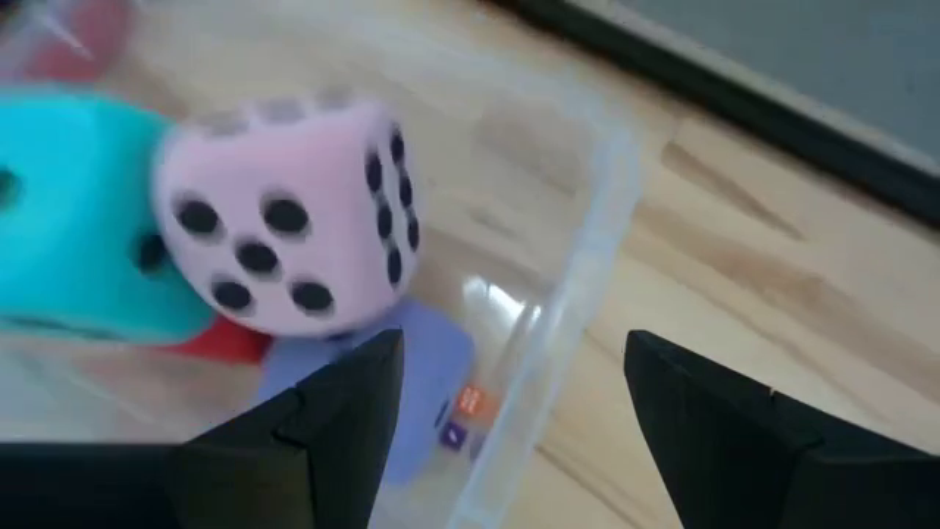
Q1. Sideways, where's the small blue plastic die seen at x=93, y=284 compared to the fingertips?
1. 13.7 cm to the right
2. 13.7 cm to the left
A1. 2

Q2. What move in the gripper's own frame would carry the fingertips to the pink die seen at x=285, y=191?
1. 7.2 cm to the left, then 2.3 cm up, then 6.2 cm forward
2. 7.2 cm to the left, then 2.3 cm down, then 6.2 cm forward
3. 7.2 cm to the right, then 2.3 cm up, then 6.2 cm forward
4. 7.2 cm to the right, then 2.3 cm down, then 6.2 cm forward
A2. 1

Q3. Range to the small blue plastic die seen at x=93, y=284?
1. 27.6 cm
2. 83.9 cm
3. 48.1 cm
4. 15.8 cm
A3. 4

